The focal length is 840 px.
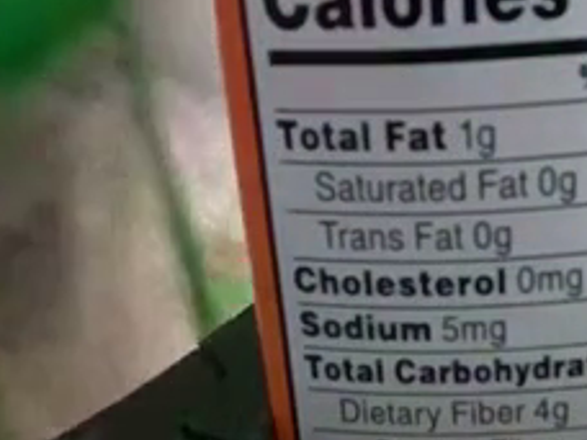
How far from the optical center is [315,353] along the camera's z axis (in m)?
0.063

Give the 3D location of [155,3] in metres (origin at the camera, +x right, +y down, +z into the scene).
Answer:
(-0.018, -0.029, 0.114)

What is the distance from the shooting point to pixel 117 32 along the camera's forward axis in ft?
0.356

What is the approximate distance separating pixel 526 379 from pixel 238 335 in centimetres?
2.9

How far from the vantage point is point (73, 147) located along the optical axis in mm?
108

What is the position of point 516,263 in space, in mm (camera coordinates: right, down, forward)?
(15, 3, 56)

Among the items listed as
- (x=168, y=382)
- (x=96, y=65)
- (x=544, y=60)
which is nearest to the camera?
(x=544, y=60)

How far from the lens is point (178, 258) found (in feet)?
0.445

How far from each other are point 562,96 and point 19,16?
0.065 m

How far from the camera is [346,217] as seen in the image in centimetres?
5.8

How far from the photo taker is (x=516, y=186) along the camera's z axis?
5.3 centimetres

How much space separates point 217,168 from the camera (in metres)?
0.139

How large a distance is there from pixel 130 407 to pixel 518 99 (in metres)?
0.038

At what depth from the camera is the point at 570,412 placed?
0.060m

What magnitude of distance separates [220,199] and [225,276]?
15 millimetres

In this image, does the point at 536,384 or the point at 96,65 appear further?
the point at 96,65

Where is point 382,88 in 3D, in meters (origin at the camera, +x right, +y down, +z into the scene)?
(0.006, -0.008, 0.054)

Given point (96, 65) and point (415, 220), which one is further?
point (96, 65)

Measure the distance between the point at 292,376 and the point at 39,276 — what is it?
55mm

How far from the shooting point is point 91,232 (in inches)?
4.57

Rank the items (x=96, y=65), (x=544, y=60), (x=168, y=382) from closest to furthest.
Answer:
1. (x=544, y=60)
2. (x=168, y=382)
3. (x=96, y=65)
